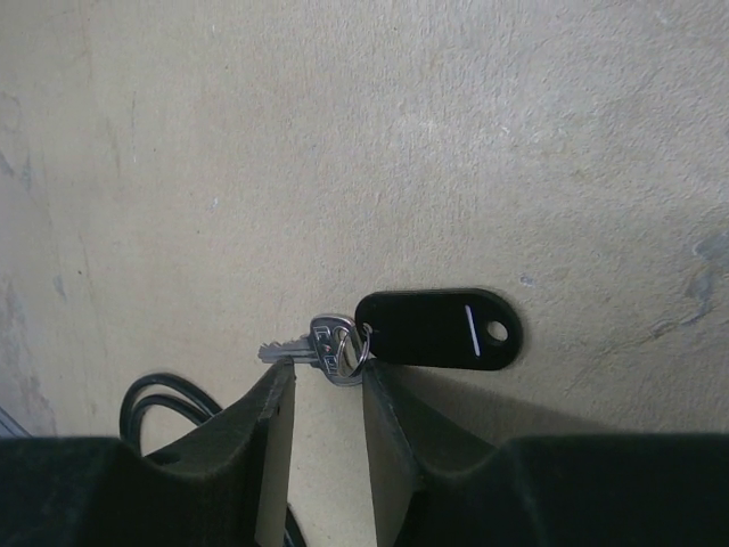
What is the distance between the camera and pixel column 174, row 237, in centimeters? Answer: 20.7 cm
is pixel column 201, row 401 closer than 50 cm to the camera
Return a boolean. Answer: true
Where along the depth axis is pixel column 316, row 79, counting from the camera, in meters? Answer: 0.142 m
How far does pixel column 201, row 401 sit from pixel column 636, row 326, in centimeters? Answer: 18.1 cm
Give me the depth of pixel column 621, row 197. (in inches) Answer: 4.0 in
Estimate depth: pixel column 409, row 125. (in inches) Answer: 5.0 in
